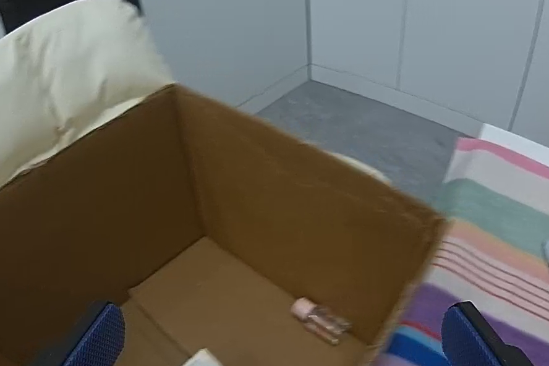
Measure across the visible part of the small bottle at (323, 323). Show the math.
Real span: about 6.0 cm
Edges: (294, 303), (341, 335)
Span in the image = sqrt((341 - 294)^2 + (335 - 303)^2) = 57 px
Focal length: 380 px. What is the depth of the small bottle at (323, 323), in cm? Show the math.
Depth = focal length * real span / span in the image = 380 * 6.0 / 57 = 40.0 cm
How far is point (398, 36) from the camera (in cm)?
126.4
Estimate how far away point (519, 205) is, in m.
0.442
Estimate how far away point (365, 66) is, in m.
1.447
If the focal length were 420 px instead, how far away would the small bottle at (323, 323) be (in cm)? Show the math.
Depth = focal length * real span / span in the image = 420 * 6.0 / 57 = 44.2 cm
